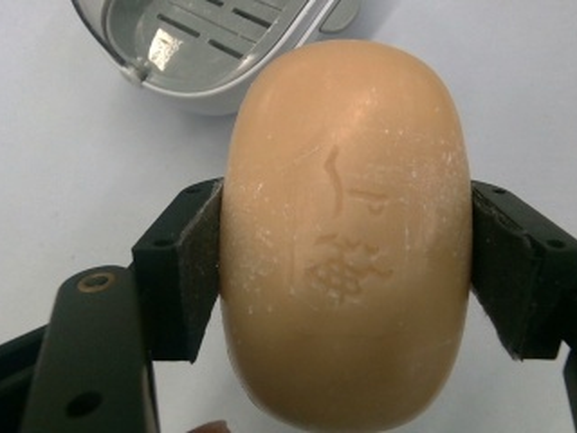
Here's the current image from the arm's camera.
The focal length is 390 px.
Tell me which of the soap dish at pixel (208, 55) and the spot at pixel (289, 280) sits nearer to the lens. the spot at pixel (289, 280)
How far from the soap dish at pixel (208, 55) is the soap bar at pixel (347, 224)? ~115 mm
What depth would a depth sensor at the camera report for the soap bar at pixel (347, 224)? ~77 mm
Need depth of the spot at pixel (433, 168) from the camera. ~81 mm
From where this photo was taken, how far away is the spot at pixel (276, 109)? ~87 mm
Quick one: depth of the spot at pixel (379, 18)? ~192 mm
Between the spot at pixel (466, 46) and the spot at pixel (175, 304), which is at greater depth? the spot at pixel (466, 46)
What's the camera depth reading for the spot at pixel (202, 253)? ~85 mm
